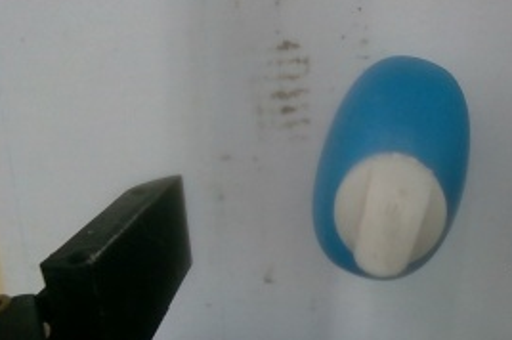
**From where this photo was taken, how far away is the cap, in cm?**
It's 11.2 cm away.

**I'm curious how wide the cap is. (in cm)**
3.2 cm wide.

